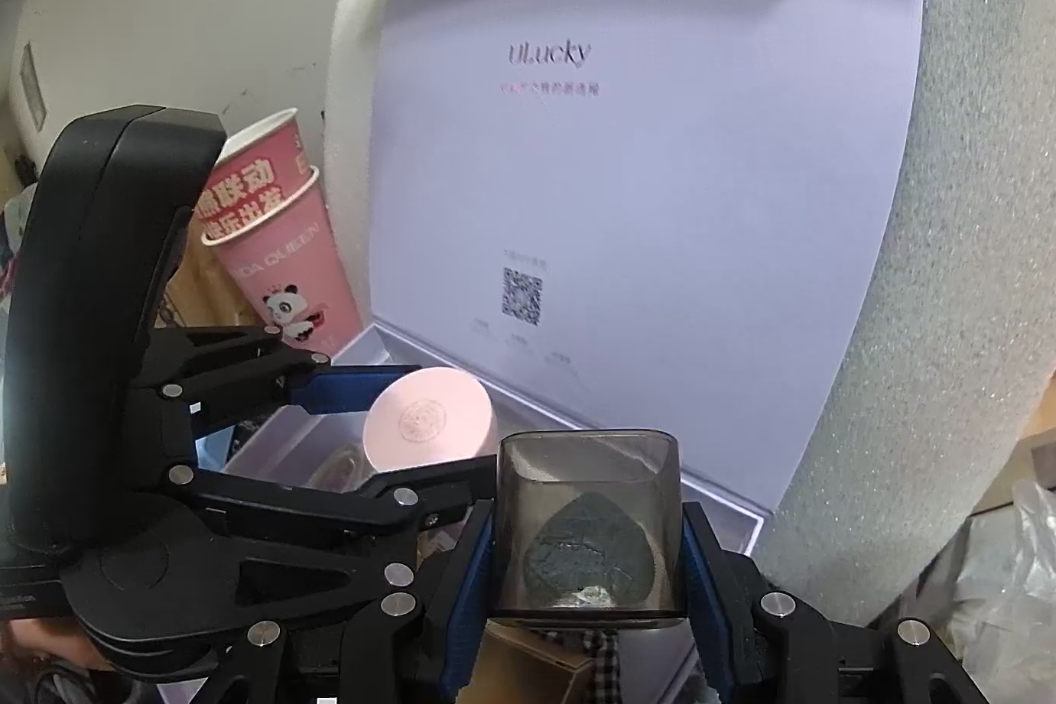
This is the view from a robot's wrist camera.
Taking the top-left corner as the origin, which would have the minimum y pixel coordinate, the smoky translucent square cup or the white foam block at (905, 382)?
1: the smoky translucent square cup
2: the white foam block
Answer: 2: the white foam block
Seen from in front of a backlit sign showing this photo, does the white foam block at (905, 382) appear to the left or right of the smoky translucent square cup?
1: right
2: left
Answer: 1: right
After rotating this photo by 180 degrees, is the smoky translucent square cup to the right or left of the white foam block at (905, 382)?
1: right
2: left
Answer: 1: right
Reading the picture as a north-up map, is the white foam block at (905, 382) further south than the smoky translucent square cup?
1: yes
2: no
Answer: 2: no
